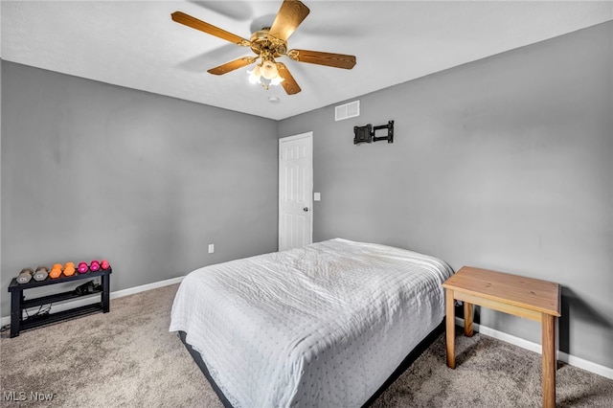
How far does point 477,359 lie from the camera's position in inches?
77.8

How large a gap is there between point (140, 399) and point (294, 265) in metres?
1.29

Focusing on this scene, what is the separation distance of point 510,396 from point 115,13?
3465 mm

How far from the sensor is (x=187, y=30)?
1.87 meters

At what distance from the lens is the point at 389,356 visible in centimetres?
156

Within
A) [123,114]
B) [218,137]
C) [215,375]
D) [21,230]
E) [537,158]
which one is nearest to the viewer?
[215,375]

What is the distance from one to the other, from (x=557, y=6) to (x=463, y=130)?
3.18ft

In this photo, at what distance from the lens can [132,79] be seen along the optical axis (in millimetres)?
2732

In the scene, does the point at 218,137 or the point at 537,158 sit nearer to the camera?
the point at 537,158

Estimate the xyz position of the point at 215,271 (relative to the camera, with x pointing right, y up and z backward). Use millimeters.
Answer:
(-696, -519, -2029)

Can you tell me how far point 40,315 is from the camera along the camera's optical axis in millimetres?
2438

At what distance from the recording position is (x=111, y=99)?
9.36ft

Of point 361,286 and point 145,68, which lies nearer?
point 361,286

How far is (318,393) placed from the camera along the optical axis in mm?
1143

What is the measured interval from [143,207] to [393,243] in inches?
115

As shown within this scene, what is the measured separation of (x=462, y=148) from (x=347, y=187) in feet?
4.45

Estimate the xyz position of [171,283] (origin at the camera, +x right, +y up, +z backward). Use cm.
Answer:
(-171, -101, -335)

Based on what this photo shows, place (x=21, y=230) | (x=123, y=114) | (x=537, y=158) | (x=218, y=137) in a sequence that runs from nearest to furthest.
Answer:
(x=537, y=158) < (x=21, y=230) < (x=123, y=114) < (x=218, y=137)

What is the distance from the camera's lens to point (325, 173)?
12.0 feet

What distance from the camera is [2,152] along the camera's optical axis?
234cm

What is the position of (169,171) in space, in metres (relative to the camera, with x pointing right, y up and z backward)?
(-1.71, 0.40, -3.29)

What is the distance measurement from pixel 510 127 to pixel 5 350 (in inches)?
171

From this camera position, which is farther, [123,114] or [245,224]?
[245,224]
